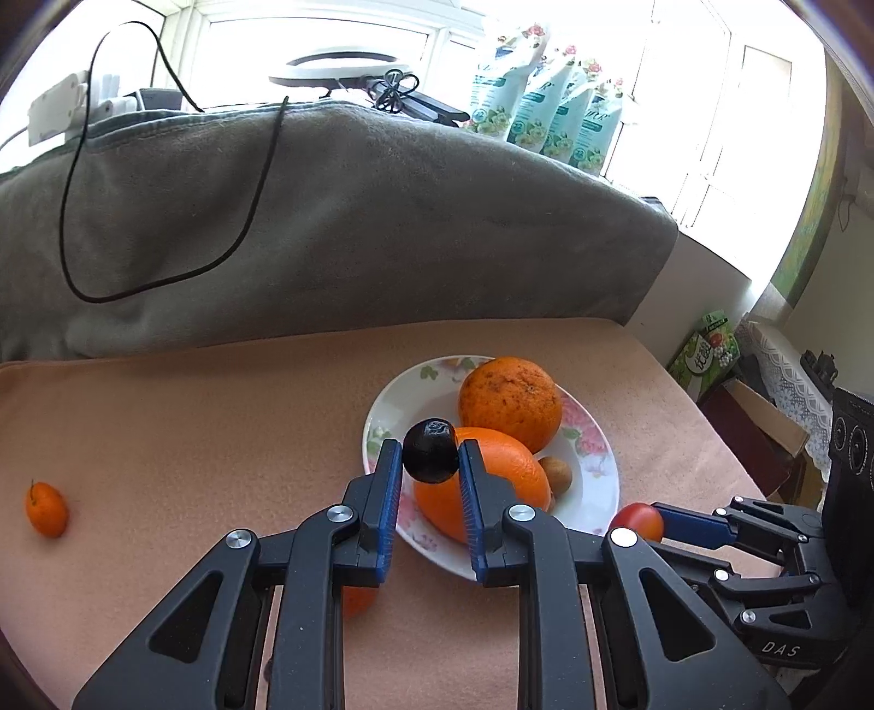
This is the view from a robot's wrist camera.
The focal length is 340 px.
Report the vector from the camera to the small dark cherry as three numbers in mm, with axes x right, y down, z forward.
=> (0, 30, 115)
